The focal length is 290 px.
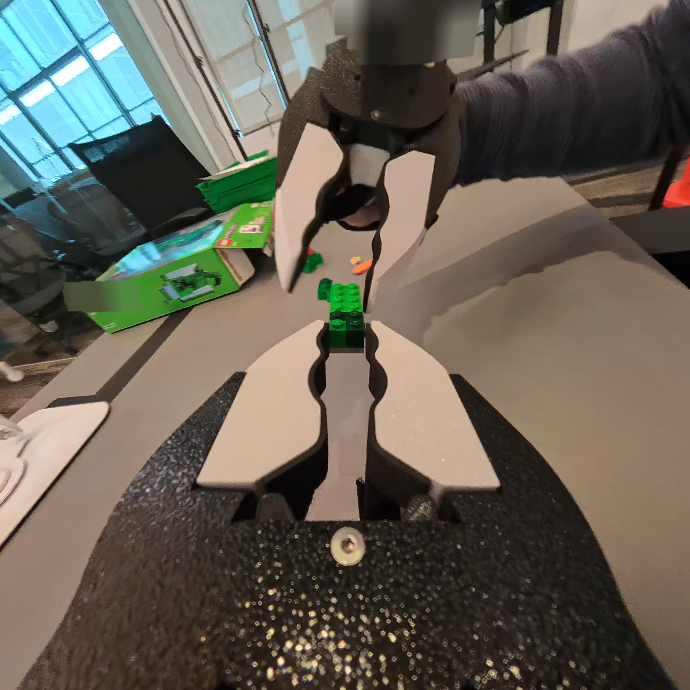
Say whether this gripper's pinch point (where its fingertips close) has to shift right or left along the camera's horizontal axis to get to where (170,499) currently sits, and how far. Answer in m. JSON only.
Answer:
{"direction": "left", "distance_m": 0.036}

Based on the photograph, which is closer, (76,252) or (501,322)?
(501,322)

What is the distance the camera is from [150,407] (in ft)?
1.05

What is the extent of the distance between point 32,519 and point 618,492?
435 millimetres

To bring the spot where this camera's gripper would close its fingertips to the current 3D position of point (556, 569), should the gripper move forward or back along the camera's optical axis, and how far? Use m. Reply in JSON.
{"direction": "back", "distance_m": 0.094}

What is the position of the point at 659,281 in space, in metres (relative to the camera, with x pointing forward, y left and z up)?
(0.228, -0.248, 0.050)

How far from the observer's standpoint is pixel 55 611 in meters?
0.19

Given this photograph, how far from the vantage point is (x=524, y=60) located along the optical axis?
8.611 ft

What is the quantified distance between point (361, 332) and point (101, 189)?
409.7cm

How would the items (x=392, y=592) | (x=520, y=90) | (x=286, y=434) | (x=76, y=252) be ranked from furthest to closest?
(x=76, y=252) → (x=520, y=90) → (x=286, y=434) → (x=392, y=592)

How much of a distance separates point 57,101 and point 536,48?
5.56 metres

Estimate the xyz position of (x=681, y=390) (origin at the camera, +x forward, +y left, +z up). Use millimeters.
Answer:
(169, -196, -27)

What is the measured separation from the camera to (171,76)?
318.3 centimetres

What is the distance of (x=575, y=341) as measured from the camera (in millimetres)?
215

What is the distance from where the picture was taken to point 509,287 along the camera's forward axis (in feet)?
0.91

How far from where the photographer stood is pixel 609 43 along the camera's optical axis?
0.22m

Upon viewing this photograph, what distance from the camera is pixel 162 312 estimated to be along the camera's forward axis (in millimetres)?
486

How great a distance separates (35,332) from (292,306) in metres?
3.62

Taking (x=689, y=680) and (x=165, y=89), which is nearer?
(x=689, y=680)

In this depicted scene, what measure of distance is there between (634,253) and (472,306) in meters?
0.14

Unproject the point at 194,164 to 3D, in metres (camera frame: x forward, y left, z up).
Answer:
(1.341, 0.695, 0.838)

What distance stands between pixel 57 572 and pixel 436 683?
307 mm

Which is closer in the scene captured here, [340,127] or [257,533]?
[257,533]

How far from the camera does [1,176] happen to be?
159.06 inches

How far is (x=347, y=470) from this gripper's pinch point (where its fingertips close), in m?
0.11

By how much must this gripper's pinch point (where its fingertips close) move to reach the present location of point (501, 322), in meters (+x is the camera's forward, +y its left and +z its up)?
(0.105, -0.134, 0.010)

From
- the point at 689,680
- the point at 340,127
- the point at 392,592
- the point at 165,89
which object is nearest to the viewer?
the point at 392,592
